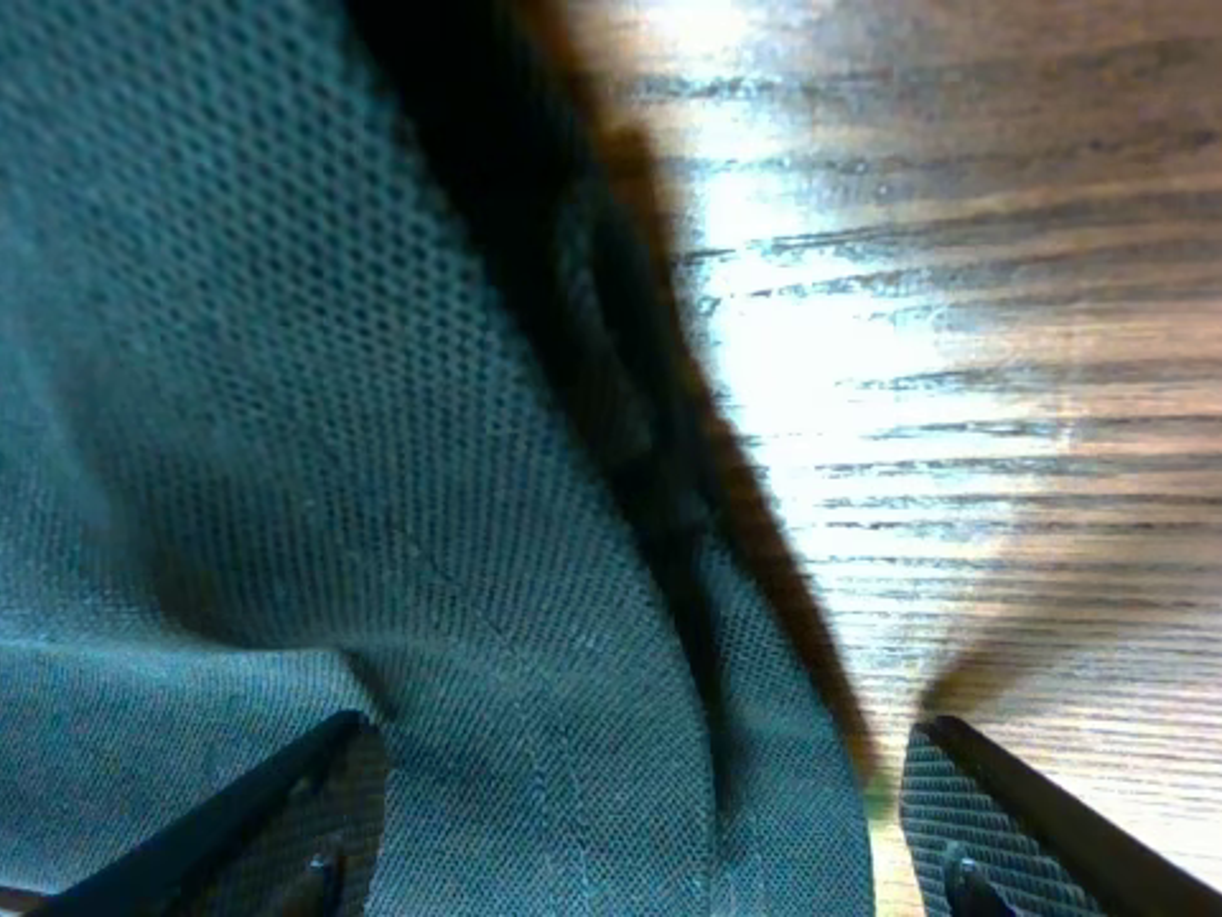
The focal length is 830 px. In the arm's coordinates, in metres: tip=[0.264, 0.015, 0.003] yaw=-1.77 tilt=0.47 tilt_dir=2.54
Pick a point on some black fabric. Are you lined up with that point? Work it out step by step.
Black fabric: pixel (268, 475)
Going straight down, the gripper lands at: (642, 746)
Error right in the image ~ -0.033 m
Error up in the image ~ 0.038 m
Image right, in the arm's axes = (cos(yaw), sin(yaw)) = (cos(-1.77), sin(-1.77)) = (-0.198, -0.980)
Image up, in the arm's axes = (-sin(yaw), cos(yaw)) = (0.980, -0.198)
Move = error right * image right + error up * image up = -0.033 * (-0.198, -0.980) + 0.038 * (0.980, -0.198) = (0.044, 0.025) m
Goal = tip + move = (0.264, 0.015) + (0.044, 0.025) = (0.308, 0.040) m
Length of the move = sqrt(0.044**2 + 0.025**2) = 0.051 m
Lined up (within 0.02 m)? 0.051 >= 0.02, so no
